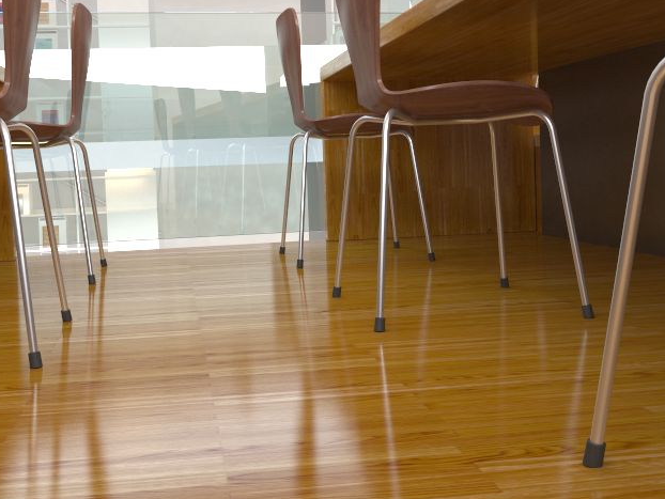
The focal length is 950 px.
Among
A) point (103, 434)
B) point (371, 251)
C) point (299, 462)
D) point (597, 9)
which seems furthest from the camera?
point (371, 251)

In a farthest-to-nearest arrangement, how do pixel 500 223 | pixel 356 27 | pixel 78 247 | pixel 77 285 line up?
pixel 78 247
pixel 77 285
pixel 500 223
pixel 356 27

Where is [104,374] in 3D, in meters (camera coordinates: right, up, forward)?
(-0.31, -0.17, 1.30)

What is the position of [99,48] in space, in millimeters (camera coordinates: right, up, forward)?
(-773, 668, 3107)

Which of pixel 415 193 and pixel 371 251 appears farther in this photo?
pixel 415 193

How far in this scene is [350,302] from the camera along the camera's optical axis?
187 cm

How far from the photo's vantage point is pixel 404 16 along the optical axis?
209cm

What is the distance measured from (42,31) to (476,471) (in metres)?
2.62

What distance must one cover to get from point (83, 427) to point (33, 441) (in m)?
0.06

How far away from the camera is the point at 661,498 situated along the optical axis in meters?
0.78

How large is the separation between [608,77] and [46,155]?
179 centimetres

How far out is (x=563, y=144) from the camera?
3054 mm

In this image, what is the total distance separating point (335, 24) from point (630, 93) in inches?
44.4

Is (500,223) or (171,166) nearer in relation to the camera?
(500,223)

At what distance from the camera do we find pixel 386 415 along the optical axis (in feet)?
3.45

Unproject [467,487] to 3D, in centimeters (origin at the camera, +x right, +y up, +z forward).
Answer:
(11, -20, 82)

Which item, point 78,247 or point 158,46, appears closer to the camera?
point 158,46

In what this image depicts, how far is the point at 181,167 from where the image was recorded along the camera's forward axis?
3.21 meters

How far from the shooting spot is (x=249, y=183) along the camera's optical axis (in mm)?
3270

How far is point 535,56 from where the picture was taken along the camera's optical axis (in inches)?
106

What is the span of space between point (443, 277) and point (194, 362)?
3.20ft

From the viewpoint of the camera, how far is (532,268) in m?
2.32

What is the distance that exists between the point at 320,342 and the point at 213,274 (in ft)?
3.30
